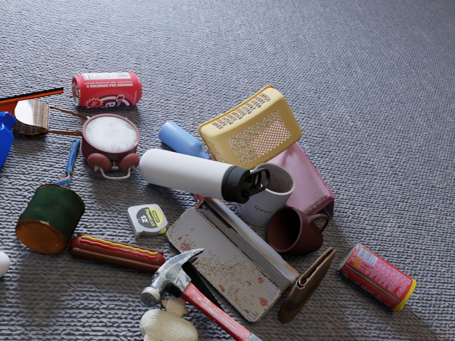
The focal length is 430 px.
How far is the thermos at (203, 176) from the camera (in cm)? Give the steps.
Edges: (138, 164), (266, 187)
Actual span across the view: about 24.0 cm
Apparent span = sqrt((266 - 138)^2 + (187 - 164)^2) = 130 px
Depth = focal length * actual span / apparent span = 430 * 24.0 / 130 = 79.4 cm
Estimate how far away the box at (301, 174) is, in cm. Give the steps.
Edges: (285, 149), (331, 218)
Actual span across the view: about 18.1 cm
Apparent span = sqrt((331 - 285)^2 + (218 - 149)^2) = 83 px
Depth = focal length * actual span / apparent span = 430 * 18.1 / 83 = 93.8 cm
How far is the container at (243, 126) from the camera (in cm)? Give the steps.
Edges: (212, 155), (290, 109)
Actual span across the view: about 19.0 cm
Apparent span = sqrt((290 - 212)^2 + (155 - 109)^2) = 91 px
Depth = focal length * actual span / apparent span = 430 * 19.0 / 91 = 89.8 cm
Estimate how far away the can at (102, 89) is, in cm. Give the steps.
Edges: (72, 91), (142, 90)
Actual span across the view: about 15.6 cm
Apparent span = sqrt((142 - 72)^2 + (91 - 90)^2) = 70 px
Depth = focal length * actual span / apparent span = 430 * 15.6 / 70 = 95.8 cm
